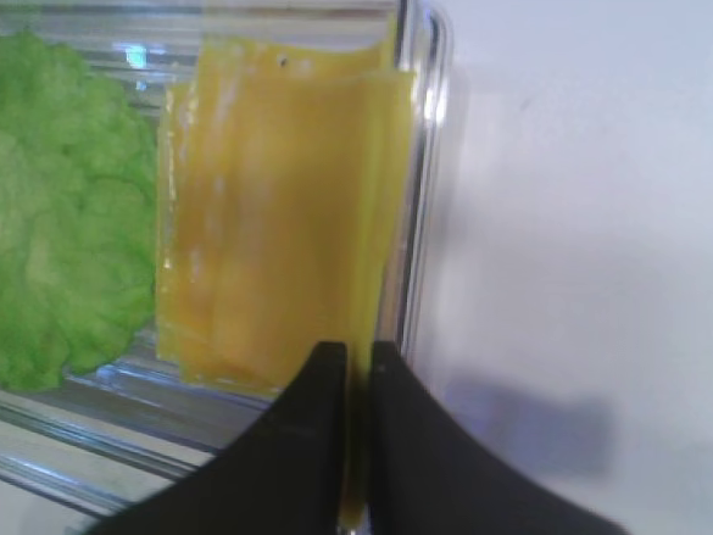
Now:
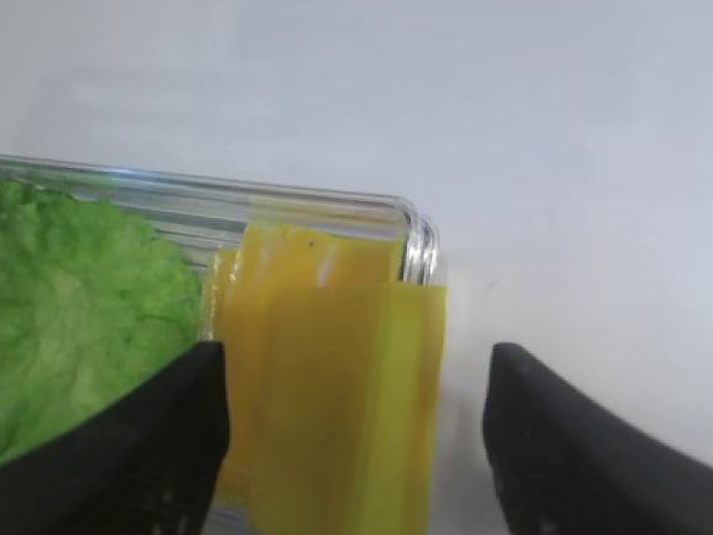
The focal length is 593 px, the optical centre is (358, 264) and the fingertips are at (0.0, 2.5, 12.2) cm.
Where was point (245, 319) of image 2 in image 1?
[211, 172]
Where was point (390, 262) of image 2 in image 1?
[380, 64]
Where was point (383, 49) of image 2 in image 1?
out of view
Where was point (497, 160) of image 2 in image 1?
out of view
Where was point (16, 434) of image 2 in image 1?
out of view
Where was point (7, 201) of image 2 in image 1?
out of view
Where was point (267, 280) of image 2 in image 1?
[231, 120]
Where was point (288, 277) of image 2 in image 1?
[256, 113]
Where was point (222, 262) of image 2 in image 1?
[175, 99]
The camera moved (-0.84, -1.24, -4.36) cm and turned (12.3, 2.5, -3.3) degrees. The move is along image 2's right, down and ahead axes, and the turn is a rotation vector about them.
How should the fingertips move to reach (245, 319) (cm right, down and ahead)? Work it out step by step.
Same point in image 1: (211, 172)
Lens distortion: small
With the camera's turn undone = (211, 172) rotated by (-12.3, -2.5, 3.3) degrees = (187, 291)
Disparity in x = 187 - 245 = -58 px
Pixels from centre = 187 - 358 = -171 px
Depth = (focal length * move right - pixels from centre * move ahead) / disparity = (593 * (-0.84) - (-171) * (-4.36)) / (-58) = (-498.12 - 745.56) / (-58) = -1243.68 / (-58) = 21.4 cm
Right of the camera = (x - centre x) * depth / focal length = (245 - 358) * 21.4 / 593 = -4.1 cm
Down from the camera = (y - centre y) * depth / focal length = (319 - 264) * 21.4 / 593 = 2.0 cm
From the fingertips = (right, down, depth) - fingertips = (-4.1, 2.0, 21.4) - (0.0, 2.5, 12.2) = (-4.1, -0.5, 9.2) cm
Between the fingers? no
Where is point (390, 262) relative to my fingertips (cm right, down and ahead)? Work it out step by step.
Same point in image 1: (380, 64)
Lens distortion: small
With the camera's turn undone = (380, 64) rotated by (-12.3, -2.5, 3.3) degrees = (361, 199)
Disparity in y = 199 - 262 = -63 px
Pixels from centre = 199 - 264 = -65 px
Depth = (focal length * move down - pixels from centre * move ahead) / disparity = (593 * (-1.24) - (-65) * (-4.36)) / (-63) = (-735.32 - 283.4) / (-63) = -1018.72 / (-63) = 16.2 cm
Right of the camera = (x - centre x) * depth / focal length = (390 - 358) * 16.2 / 593 = 0.9 cm
Down from the camera = (y - centre y) * depth / focal length = (262 - 264) * 16.2 / 593 = -0.1 cm
From the fingertips = (right, down, depth) - fingertips = (0.9, -0.1, 16.2) - (0.0, 2.5, 12.2) = (0.9, -2.6, 4.0) cm
Between the fingers? no
